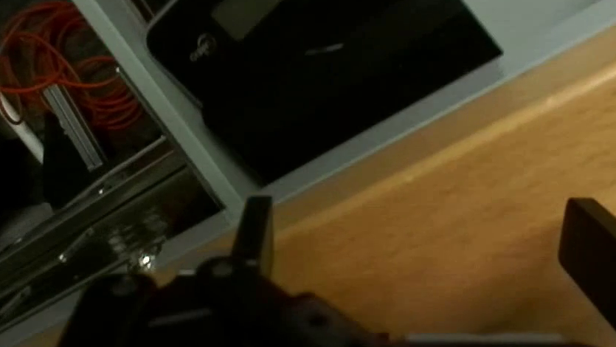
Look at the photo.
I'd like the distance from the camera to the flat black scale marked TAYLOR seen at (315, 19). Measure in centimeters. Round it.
29 centimeters
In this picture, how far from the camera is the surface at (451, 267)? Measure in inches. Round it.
8 inches
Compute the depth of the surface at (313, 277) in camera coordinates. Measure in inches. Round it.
8 inches
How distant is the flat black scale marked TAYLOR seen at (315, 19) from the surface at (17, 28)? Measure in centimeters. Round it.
116 centimeters
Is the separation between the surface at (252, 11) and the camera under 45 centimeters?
Yes
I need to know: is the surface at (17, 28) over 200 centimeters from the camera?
No
